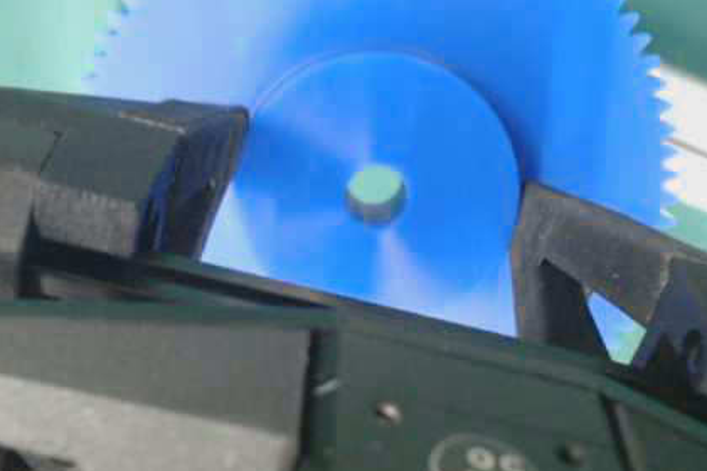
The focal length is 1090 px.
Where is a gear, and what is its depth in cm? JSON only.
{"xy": [411, 39], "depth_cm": 17.7}
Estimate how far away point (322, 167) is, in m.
0.18
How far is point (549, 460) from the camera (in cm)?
8.8
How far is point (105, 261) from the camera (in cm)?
12.1
